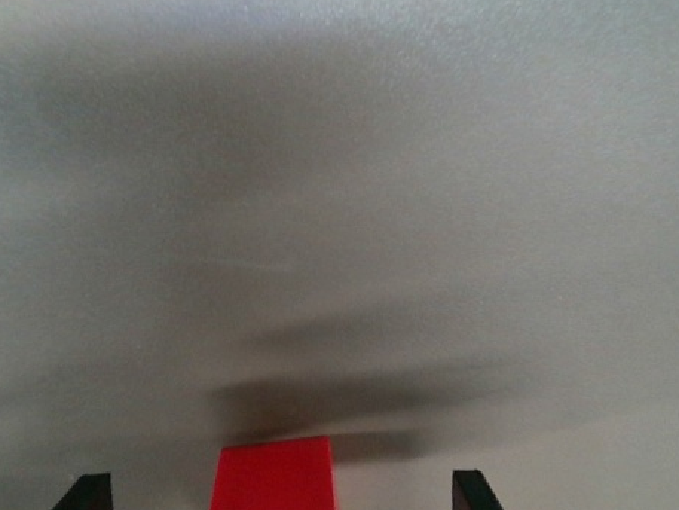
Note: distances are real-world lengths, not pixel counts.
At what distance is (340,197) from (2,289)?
0.098m

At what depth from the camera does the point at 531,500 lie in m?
0.195

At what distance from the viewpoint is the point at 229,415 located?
17.6 cm

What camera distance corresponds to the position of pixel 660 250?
165 mm

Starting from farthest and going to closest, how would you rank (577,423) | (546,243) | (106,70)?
(577,423) > (546,243) > (106,70)

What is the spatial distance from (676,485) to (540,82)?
0.147 metres

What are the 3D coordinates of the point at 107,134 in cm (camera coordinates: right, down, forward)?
(-5.9, -3.0, 14.4)

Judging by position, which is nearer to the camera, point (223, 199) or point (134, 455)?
point (223, 199)

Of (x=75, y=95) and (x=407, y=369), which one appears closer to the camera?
(x=75, y=95)

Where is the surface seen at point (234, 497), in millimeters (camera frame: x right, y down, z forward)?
(-30, 69, 161)

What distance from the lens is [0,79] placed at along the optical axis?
13.8 centimetres

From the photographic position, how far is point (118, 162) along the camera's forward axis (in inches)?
5.77

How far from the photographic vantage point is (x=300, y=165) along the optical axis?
0.150 m

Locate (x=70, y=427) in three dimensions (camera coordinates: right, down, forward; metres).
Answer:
(-0.083, 0.053, 0.173)

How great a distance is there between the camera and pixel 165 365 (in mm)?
168

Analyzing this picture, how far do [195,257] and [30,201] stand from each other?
4.5 cm

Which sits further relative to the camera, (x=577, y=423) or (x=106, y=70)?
(x=577, y=423)

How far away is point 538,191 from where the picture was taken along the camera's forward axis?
15.7 cm

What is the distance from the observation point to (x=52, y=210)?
0.491ft

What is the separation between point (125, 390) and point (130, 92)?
0.284 feet

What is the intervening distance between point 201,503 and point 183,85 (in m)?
0.132

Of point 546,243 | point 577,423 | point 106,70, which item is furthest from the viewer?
point 577,423

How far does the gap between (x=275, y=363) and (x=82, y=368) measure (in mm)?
57
